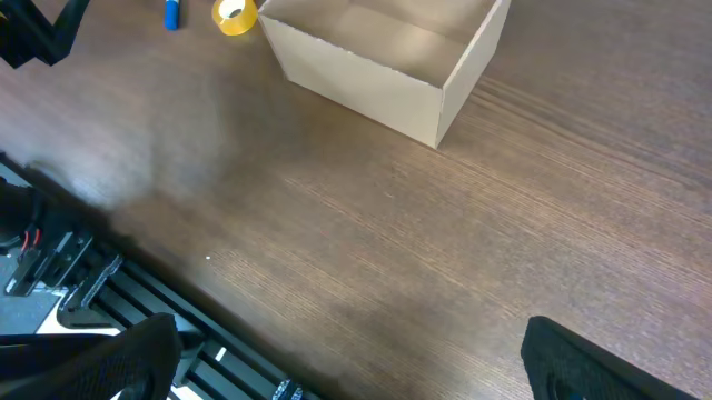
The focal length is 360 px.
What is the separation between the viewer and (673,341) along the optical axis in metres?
0.289

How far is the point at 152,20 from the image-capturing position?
0.499m

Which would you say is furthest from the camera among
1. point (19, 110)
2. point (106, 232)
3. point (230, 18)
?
point (19, 110)

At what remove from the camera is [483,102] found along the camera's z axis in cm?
37.9

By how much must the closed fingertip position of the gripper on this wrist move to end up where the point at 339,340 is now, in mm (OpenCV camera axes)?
(-12, 96, 237)

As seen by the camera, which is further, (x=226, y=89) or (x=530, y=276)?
(x=226, y=89)

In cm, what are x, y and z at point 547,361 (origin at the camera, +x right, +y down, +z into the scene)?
(4.6, 3.8, 8.4)

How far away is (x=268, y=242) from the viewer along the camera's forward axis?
372 millimetres

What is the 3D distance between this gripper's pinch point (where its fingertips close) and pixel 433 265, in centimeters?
25.6

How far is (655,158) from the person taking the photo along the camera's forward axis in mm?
333

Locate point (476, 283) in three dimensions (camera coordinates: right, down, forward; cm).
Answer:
(11.2, 7.8, 32.7)

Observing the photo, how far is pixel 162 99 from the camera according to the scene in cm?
45.3

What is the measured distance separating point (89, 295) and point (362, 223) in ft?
0.935

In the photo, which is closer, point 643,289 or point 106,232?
point 643,289

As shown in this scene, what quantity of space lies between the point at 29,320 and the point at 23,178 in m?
0.169

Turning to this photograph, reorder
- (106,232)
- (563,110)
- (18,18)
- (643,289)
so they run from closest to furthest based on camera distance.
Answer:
1. (18,18)
2. (643,289)
3. (563,110)
4. (106,232)

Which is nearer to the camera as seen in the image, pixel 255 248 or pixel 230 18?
pixel 255 248

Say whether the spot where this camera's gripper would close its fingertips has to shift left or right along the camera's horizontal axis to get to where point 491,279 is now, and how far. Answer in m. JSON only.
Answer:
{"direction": "right", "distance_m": 0.126}

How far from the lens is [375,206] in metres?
0.365

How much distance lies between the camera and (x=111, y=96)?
1.540 ft

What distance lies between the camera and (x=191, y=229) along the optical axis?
0.392 metres

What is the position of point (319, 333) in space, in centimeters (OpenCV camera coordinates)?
(-3.1, 12.7, 33.7)

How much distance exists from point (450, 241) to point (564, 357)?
26.9 cm

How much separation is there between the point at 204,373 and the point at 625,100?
0.481m

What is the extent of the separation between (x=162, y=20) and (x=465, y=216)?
0.479 m

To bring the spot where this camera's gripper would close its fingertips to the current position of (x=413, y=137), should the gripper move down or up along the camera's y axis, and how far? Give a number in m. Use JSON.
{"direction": "up", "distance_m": 0.098}

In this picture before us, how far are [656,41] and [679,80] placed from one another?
0.160 ft
